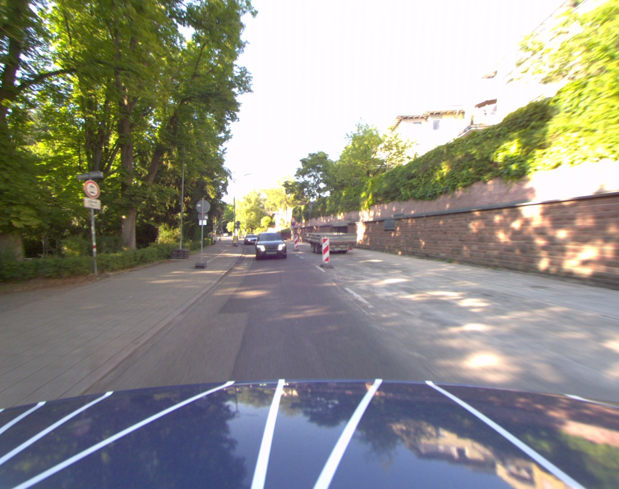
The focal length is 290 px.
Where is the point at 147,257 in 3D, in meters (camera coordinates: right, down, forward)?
(-7.00, 0.54, 11.68)

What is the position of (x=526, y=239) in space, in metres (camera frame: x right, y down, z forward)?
(6.96, -0.19, 10.04)

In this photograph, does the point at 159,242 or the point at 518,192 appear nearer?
the point at 518,192

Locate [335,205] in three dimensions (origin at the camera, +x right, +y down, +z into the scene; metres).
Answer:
(2.83, -4.60, 34.09)

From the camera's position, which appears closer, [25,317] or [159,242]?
[25,317]

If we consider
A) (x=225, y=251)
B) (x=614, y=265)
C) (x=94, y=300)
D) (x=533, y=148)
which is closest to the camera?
(x=94, y=300)

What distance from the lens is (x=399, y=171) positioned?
20.1 metres

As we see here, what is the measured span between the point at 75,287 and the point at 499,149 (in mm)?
15755

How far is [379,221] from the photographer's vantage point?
70.8ft

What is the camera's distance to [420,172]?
1724 centimetres

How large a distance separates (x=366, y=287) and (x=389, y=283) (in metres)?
0.89

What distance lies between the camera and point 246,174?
1305 inches

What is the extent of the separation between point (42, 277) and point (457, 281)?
1304cm

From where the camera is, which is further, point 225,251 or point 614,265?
point 225,251

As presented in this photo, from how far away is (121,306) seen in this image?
617cm

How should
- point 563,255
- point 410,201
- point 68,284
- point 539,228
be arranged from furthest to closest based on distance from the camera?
1. point 410,201
2. point 539,228
3. point 563,255
4. point 68,284

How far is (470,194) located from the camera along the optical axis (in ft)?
44.4

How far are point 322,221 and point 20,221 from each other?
104 feet

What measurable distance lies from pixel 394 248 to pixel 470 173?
22.8 ft

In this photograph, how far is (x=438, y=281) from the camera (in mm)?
9748

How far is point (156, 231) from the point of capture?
72.3 ft

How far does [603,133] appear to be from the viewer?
8323 mm

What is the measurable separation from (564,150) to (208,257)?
56.4ft
